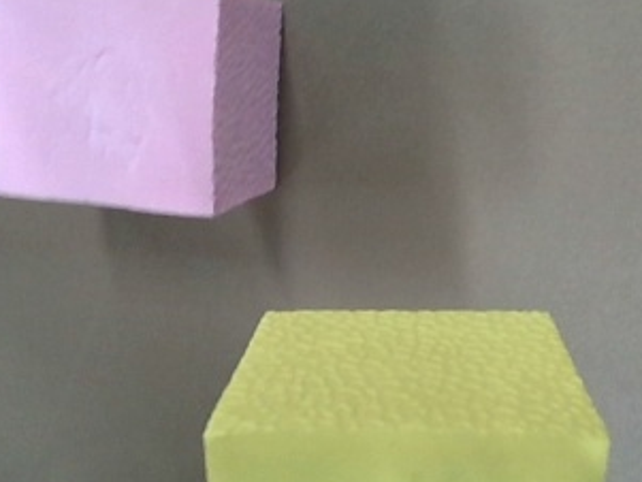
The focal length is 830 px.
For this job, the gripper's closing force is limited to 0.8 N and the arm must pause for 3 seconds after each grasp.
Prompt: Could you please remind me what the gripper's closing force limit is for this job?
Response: The gripper's closing force is limited to 0.8 N.

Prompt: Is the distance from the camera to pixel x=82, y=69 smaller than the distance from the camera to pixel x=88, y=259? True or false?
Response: true

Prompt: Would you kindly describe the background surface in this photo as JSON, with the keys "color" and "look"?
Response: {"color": "greyish brown", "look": "plain and mostly smooth"}

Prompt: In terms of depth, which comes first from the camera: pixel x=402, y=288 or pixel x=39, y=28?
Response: pixel x=39, y=28

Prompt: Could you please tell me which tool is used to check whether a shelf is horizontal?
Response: A spirit level

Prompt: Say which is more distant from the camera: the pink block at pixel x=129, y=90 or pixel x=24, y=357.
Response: pixel x=24, y=357

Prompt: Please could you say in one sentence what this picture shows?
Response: The picture shows a pink block at the upper left and a yellow-green block with a bumpy top face at the bottom, against a plain greyish-brown background.

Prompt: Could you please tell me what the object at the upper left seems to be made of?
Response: It seems to be made of foam.

